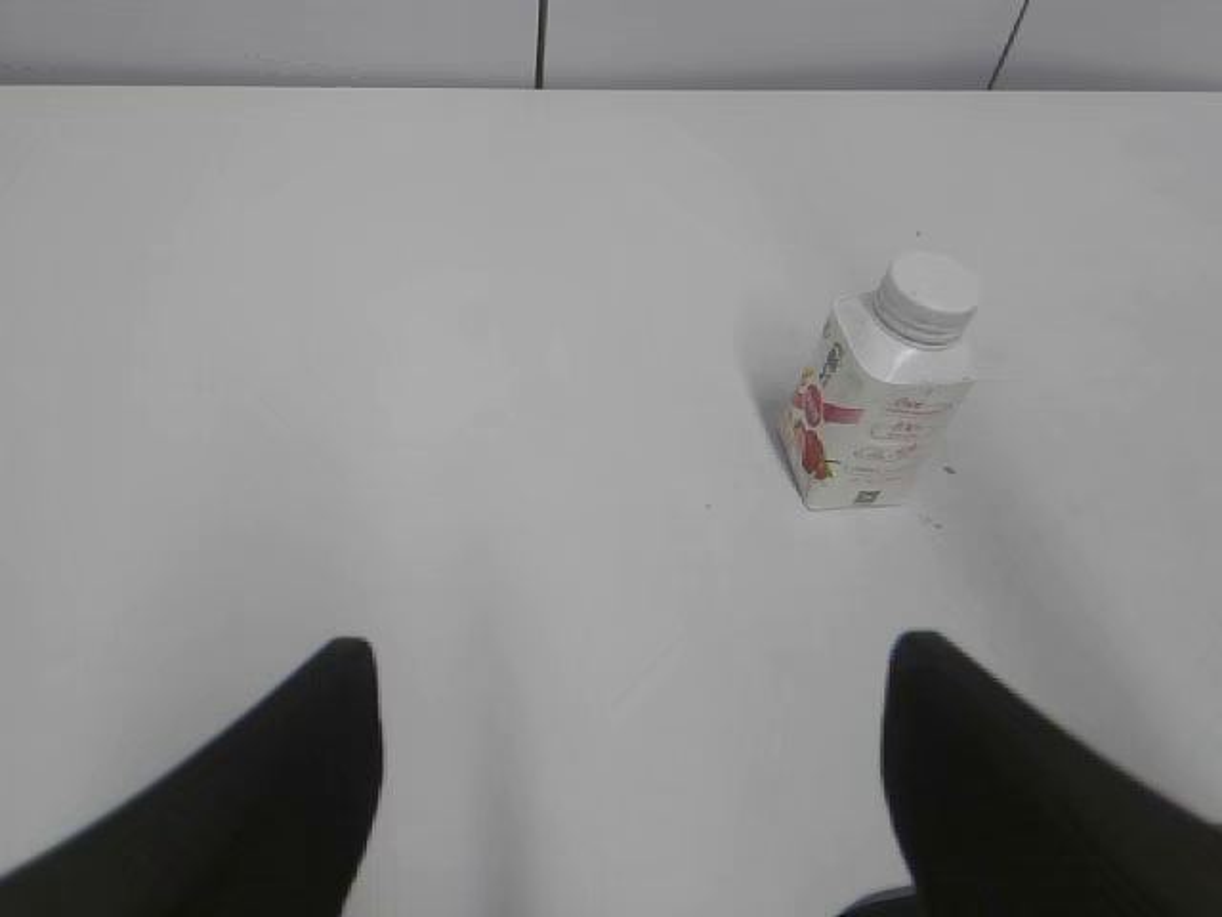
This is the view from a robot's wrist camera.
What distance is the bottle @ [877, 405] from the camera at? Roughly is fine.

15 inches

Compared to 1 inch, is the bottle @ [877, 405] wider? True or false?

true

